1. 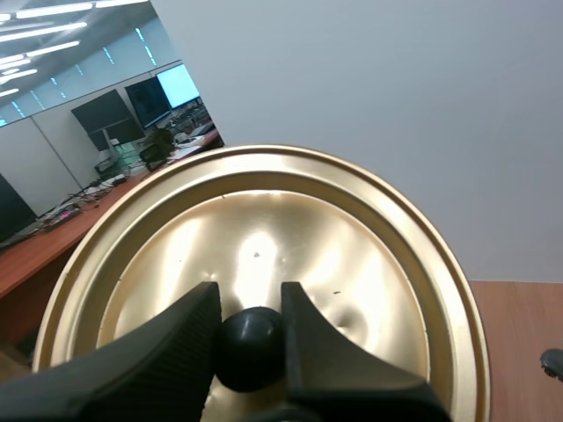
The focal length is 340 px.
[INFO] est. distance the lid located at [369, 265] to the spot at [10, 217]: 260 centimeters
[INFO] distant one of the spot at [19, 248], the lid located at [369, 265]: the spot at [19, 248]
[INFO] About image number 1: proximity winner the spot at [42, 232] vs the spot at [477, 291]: the spot at [477, 291]
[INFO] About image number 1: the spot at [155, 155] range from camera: 241 centimeters
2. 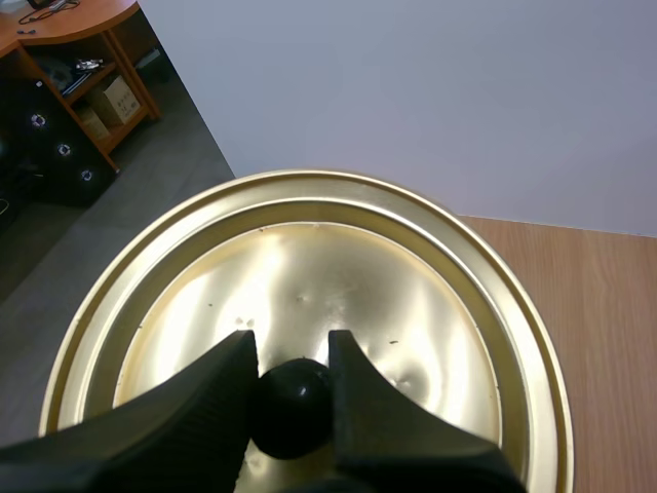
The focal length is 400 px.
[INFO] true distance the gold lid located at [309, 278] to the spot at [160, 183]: 206 centimeters
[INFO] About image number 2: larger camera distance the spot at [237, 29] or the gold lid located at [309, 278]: the spot at [237, 29]
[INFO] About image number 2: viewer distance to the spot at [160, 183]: 199 centimeters
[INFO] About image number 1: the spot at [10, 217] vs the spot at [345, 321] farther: the spot at [10, 217]
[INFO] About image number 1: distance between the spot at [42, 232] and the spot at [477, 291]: 231 centimeters
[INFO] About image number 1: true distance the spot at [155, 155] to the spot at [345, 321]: 251 centimeters
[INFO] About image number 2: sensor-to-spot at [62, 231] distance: 191 centimeters
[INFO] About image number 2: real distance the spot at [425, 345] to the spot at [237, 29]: 44 centimeters
